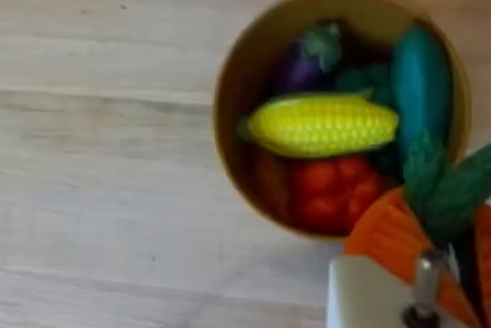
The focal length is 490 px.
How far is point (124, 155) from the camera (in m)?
0.383
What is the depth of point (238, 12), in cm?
40.5
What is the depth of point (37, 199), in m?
0.381
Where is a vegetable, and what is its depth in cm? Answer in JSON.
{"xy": [312, 124], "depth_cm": 28.7}
